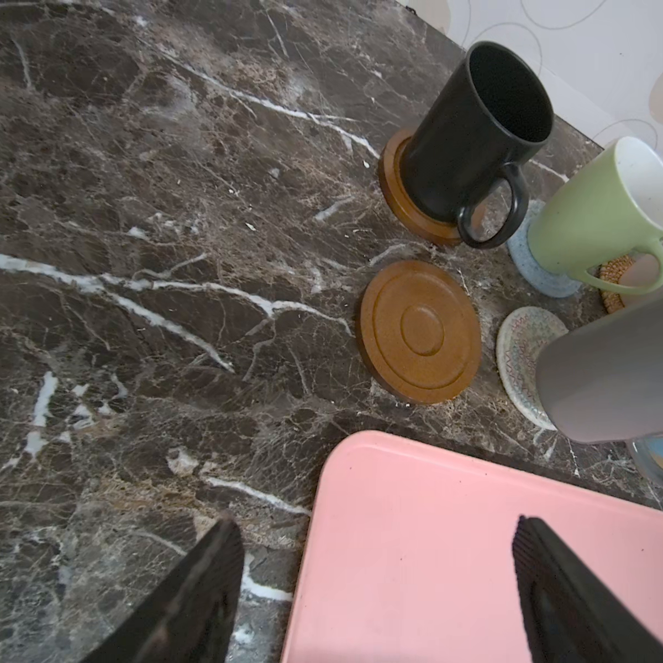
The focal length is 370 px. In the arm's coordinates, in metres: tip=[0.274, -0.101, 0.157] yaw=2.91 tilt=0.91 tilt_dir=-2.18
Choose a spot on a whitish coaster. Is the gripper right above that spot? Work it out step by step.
Whitish coaster: at (520, 350)
Going straight down, the gripper lands at: (270, 506)
Error right in the image ~ 0.207 m
Error up in the image ~ 0.115 m
Image right, in the arm's axes = (cos(yaw), sin(yaw)) = (cos(2.91), sin(2.91)) = (-0.973, 0.230)
Image up, in the arm's axes = (-sin(yaw), cos(yaw)) = (-0.230, -0.973)
Move = error right * image right + error up * image up = 0.207 * (-0.973, 0.230) + 0.115 * (-0.230, -0.973) = (-0.228, -0.064) m
New position = tip + move = (0.274, -0.101) + (-0.228, -0.064) = (0.046, -0.165) m
Distance to move = sqrt((-0.228)**2 + (-0.064)**2) = 0.237 m
Lined up (within 0.02 m)? 0.237 >= 0.02, so no
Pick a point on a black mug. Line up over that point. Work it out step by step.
Black mug: at (472, 131)
Going straight down, the gripper lands at: (270, 506)
Error right in the image ~ 0.098 m
Error up in the image ~ 0.222 m
Image right, in the arm's axes = (cos(yaw), sin(yaw)) = (cos(2.91), sin(2.91)) = (-0.973, 0.230)
Image up, in the arm's axes = (-sin(yaw), cos(yaw)) = (-0.230, -0.973)
Move = error right * image right + error up * image up = 0.098 * (-0.973, 0.230) + 0.222 * (-0.230, -0.973) = (-0.146, -0.193) m
New position = tip + move = (0.274, -0.101) + (-0.146, -0.193) = (0.128, -0.294) m
Distance to move = sqrt((-0.146)**2 + (-0.193)**2) = 0.242 m
Lined up already (within 0.02 m)? 0.242 >= 0.02, so no
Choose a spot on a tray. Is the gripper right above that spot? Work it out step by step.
Tray: at (484, 574)
Going straight down, the gripper lands at: (270, 506)
Error right in the image ~ 0.152 m
Error up in the image ~ -0.046 m
Image right, in the arm's axes = (cos(yaw), sin(yaw)) = (cos(2.91), sin(2.91)) = (-0.973, 0.230)
Image up, in the arm's axes = (-sin(yaw), cos(yaw)) = (-0.230, -0.973)
Move = error right * image right + error up * image up = 0.152 * (-0.973, 0.230) + (-0.046) * (-0.230, -0.973) = (-0.137, 0.080) m
New position = tip + move = (0.274, -0.101) + (-0.137, 0.080) = (0.137, -0.021) m
Distance to move = sqrt((-0.137)**2 + 0.080**2) = 0.159 m
Lined up (within 0.02 m)? 0.159 >= 0.02, so no
